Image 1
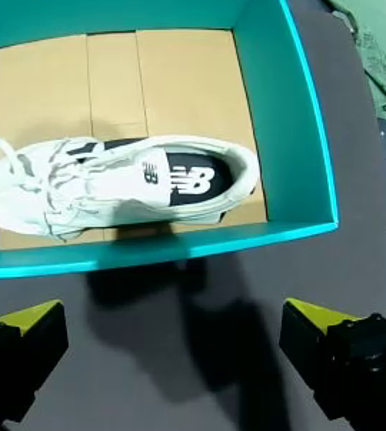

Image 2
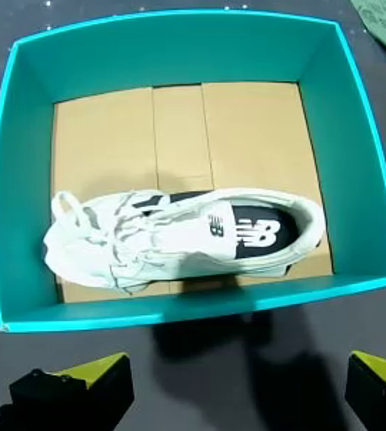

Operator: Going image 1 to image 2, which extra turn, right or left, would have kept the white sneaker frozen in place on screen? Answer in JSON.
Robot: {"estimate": "right"}
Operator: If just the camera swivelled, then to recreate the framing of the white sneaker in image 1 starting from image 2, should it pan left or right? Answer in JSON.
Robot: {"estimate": "right"}
